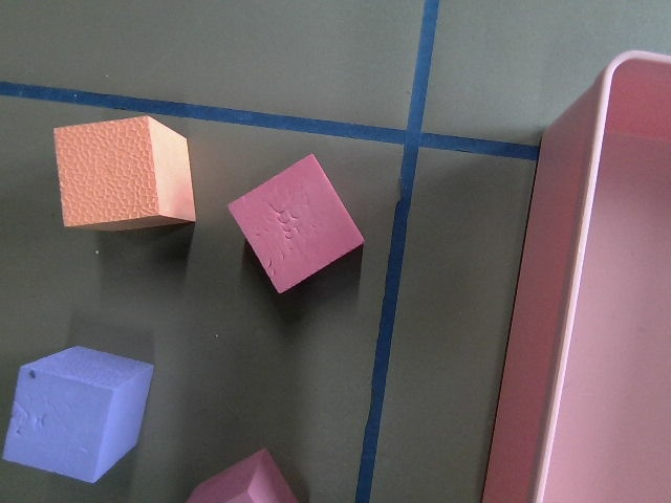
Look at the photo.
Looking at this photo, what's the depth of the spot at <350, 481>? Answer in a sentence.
The distance from the camera to the spot at <350, 481> is 34.3 cm.
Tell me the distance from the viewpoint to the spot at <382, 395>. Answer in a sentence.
The image puts the spot at <382, 395> at a depth of 34.2 cm.
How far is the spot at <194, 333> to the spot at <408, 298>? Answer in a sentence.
From the spot at <194, 333> to the spot at <408, 298> it is 15.5 cm.
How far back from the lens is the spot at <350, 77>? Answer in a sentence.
Seen from the camera, the spot at <350, 77> lies at a depth of 34.0 cm.
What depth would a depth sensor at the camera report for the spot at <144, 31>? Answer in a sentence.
Seen from the camera, the spot at <144, 31> lies at a depth of 34.7 cm.
